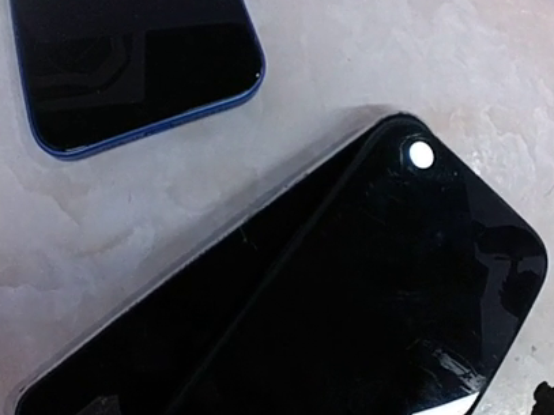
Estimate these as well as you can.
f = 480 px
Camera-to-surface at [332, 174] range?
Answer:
12.9 cm
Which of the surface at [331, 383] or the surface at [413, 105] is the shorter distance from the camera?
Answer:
the surface at [331, 383]
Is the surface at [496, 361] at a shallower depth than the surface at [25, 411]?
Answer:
nope
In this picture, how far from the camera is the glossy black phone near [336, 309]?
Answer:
12.3 cm
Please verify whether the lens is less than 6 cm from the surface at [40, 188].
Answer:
nope
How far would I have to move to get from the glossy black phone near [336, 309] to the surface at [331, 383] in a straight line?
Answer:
2.0 cm
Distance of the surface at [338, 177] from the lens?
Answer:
12.9 cm
